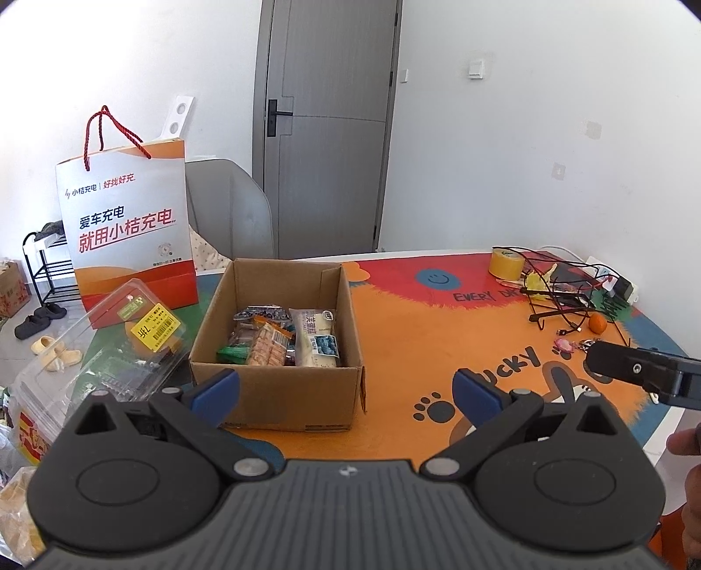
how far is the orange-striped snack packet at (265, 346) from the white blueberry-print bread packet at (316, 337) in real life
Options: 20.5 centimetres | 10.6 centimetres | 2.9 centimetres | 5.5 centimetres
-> 5.5 centimetres
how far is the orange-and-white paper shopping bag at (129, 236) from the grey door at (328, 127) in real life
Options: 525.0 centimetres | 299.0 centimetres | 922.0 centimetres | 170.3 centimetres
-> 170.3 centimetres
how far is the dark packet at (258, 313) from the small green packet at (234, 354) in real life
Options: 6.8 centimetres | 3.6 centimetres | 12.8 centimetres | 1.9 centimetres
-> 6.8 centimetres
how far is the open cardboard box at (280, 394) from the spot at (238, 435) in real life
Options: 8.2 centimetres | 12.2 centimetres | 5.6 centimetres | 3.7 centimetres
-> 8.2 centimetres
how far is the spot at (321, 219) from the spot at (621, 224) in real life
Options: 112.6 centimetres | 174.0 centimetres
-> 174.0 centimetres
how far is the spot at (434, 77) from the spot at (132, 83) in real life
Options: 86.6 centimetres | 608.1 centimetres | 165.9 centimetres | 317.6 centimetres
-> 165.9 centimetres
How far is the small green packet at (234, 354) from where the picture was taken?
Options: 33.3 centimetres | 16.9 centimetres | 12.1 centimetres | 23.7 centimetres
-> 33.3 centimetres
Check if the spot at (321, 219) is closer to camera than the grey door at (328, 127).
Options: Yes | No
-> No
